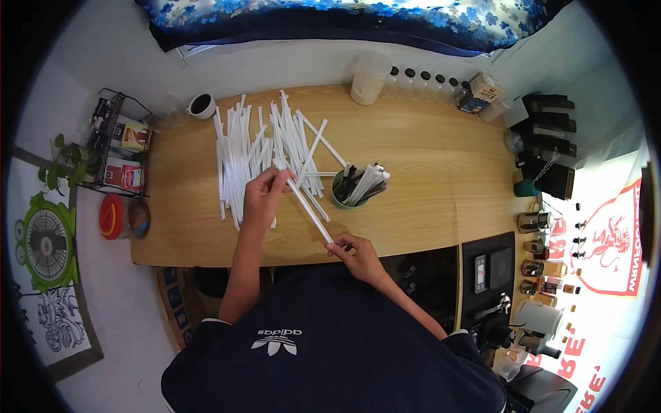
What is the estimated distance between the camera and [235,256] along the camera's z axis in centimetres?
35.9

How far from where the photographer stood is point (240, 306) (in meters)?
0.34

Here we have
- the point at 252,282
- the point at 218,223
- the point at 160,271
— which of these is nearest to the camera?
the point at 252,282

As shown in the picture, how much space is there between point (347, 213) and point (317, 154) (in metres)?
0.18

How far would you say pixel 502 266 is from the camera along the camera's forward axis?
1.762 feet

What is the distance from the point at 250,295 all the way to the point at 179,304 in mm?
665

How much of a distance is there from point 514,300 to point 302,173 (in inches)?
37.14

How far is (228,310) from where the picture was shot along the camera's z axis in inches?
13.34

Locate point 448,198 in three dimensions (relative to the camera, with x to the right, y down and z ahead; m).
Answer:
(0.361, -0.052, 0.589)

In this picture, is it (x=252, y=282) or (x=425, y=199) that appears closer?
(x=252, y=282)

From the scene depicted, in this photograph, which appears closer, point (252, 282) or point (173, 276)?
point (252, 282)

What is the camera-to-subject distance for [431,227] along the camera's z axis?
22.92 inches

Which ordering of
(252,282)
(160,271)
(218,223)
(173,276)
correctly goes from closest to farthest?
(252,282) < (218,223) < (160,271) < (173,276)

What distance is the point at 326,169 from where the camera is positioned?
56.7cm

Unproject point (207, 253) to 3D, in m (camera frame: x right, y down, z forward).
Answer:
(-0.367, 0.115, 0.539)

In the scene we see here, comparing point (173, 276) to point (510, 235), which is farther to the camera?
point (173, 276)

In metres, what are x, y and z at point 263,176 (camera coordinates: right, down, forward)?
(-0.123, -0.068, 0.363)

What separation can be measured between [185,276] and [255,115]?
0.76m

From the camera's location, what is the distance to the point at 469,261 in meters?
0.56

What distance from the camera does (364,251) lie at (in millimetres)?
413

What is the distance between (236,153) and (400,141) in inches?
18.92

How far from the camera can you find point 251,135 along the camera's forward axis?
56.0 cm

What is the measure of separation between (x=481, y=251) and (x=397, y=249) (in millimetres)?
304
